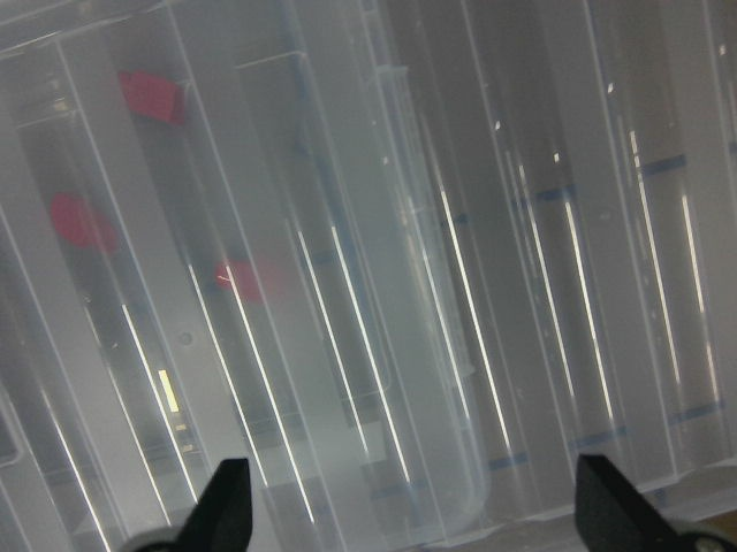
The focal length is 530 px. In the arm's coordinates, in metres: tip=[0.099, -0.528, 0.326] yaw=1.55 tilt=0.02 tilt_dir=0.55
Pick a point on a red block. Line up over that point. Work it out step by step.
Red block: pixel (152, 97)
Where the gripper would land: (389, 348)
Offset right in the picture ~ -0.123 m
Offset up in the picture ~ 0.141 m
Picture right, in the arm's axes = (cos(yaw), sin(yaw)) = (cos(1.55), sin(1.55)) = (0.021, 1.000)
Picture up, in the arm's axes = (-sin(yaw), cos(yaw)) = (-1.000, 0.021)
Move = offset right * picture right + offset up * picture up = -0.123 * (0.021, 1.000) + 0.141 * (-1.000, 0.021) = (-0.144, -0.120) m
New position = tip + move = (0.099, -0.528) + (-0.144, -0.120) = (-0.045, -0.648) m
Length of the move = sqrt((-0.144)**2 + (-0.120)**2) = 0.187 m
Lined up before the move (within 0.02 m)? 0.187 >= 0.02, so no
